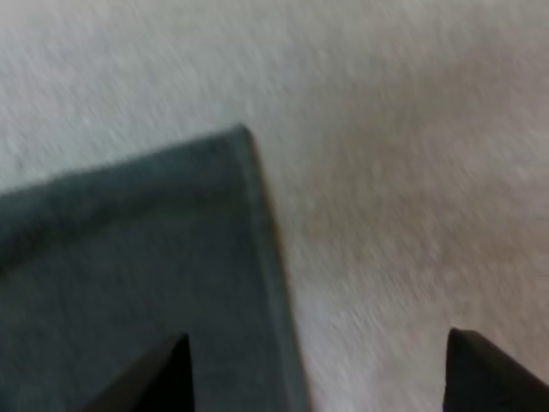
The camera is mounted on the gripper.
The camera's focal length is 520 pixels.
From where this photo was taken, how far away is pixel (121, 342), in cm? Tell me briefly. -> Looks like 29.3 cm.
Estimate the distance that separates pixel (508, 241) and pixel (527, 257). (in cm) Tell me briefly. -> Best guess: 1.3 cm.
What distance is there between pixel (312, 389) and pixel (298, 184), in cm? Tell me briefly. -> 11.5 cm or so.
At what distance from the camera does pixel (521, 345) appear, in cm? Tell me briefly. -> It's 28.6 cm away.
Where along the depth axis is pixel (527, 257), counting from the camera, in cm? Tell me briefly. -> I'd say 29.2 cm.
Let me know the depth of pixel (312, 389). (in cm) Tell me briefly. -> Around 28.7 cm.
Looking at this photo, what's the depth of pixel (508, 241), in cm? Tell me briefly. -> Its depth is about 29.4 cm.
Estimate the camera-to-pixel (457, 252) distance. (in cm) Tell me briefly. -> Estimated at 29.5 cm.
